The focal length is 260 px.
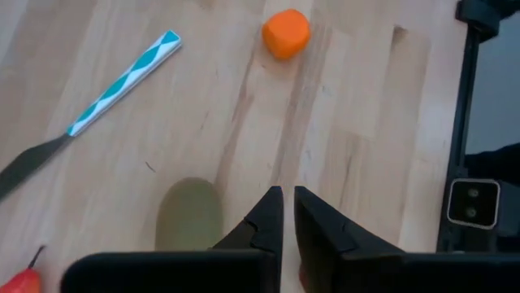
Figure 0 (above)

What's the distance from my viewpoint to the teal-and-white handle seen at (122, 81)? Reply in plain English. The teal-and-white handle seen at (122, 81) sits 0.216 meters from the camera.
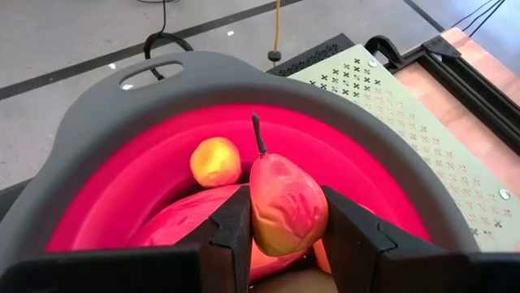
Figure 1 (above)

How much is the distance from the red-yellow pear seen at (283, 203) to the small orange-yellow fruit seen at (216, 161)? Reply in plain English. The distance of the red-yellow pear seen at (283, 203) from the small orange-yellow fruit seen at (216, 161) is about 0.068 meters.
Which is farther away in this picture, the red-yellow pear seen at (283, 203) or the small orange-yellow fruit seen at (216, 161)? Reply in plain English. Between the red-yellow pear seen at (283, 203) and the small orange-yellow fruit seen at (216, 161), the more distant from the lens is the small orange-yellow fruit.
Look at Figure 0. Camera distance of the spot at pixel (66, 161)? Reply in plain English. The spot at pixel (66, 161) is at a depth of 0.208 meters.
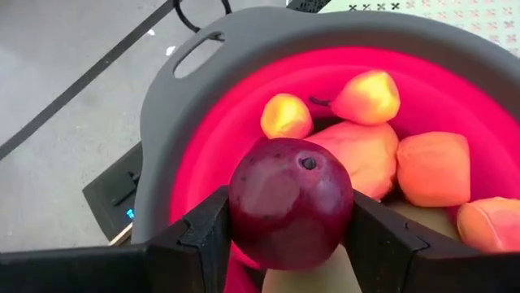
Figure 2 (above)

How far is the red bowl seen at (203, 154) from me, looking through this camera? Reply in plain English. Along the camera's viewing axis, the red bowl seen at (203, 154) is 0.140 meters out.
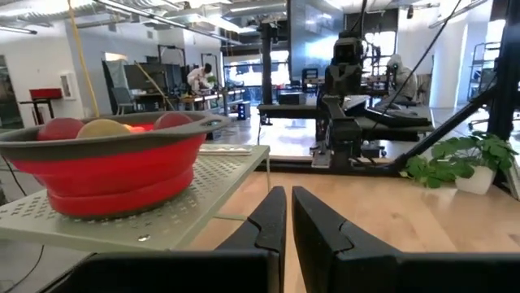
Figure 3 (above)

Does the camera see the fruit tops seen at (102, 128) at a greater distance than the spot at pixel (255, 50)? Nope.
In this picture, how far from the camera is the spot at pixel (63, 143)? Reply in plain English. Measured from the camera, the spot at pixel (63, 143) is 0.182 meters away.
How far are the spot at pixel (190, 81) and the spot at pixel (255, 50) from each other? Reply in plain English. The spot at pixel (255, 50) lies at a distance from the spot at pixel (190, 81) of about 1.419 meters.
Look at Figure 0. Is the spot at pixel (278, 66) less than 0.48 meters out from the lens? Yep.
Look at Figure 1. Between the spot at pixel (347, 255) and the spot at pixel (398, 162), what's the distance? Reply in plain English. Going straight from the spot at pixel (347, 255) to the spot at pixel (398, 162) covers 0.081 meters.
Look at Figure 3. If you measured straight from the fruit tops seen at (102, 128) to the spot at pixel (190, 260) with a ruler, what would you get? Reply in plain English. The actual distance between the fruit tops seen at (102, 128) and the spot at pixel (190, 260) is close to 0.238 meters.
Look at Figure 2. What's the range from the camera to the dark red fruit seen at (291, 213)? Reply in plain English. From where the picture was taken, the dark red fruit seen at (291, 213) is about 0.077 meters away.
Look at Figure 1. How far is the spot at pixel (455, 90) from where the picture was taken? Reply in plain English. The distance between the lens and the spot at pixel (455, 90) is 0.491 meters.
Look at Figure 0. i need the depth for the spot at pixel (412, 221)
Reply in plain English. From where the picture was taken, the spot at pixel (412, 221) is about 0.262 meters away.
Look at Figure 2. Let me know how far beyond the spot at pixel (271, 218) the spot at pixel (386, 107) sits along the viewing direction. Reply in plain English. From the camera, the spot at pixel (386, 107) is more distant than the spot at pixel (271, 218) by 0.053 meters.
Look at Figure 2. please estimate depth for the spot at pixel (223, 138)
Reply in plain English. The spot at pixel (223, 138) has a depth from the camera of 0.145 meters.
